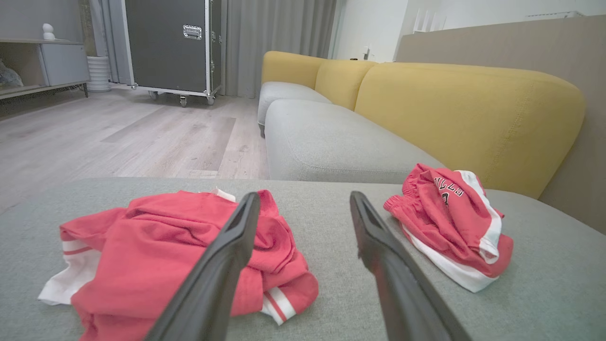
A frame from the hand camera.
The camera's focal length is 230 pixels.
Prompt: From this vantage point, how far off is the spot at 71,108 (centimeters)?
Response: 176

Prompt: Estimate depth: the spot at 341,87. I need it in centimeters.
Response: 184

Prompt: What's the range from the camera to the spot at 217,15 (centimeters)?
Response: 243

Prompt: what depth is the spot at 326,189 at
I need it in centimeters.
Response: 42

Prompt: How far apart, point to point, are the spot at 326,189 and the spot at 370,88 (centimeters)?
Response: 124

Prompt: What is the distance between the camera and the spot at 163,228 (centimeters)?
Response: 19

Prompt: Please determine how far apart the spot at 217,15 and the spot at 341,87 are. I need it in centimeters.
Response: 170

Prompt: how far away is the spot at 71,108 from the spot at 163,228
I need it in centimeters.
Response: 242

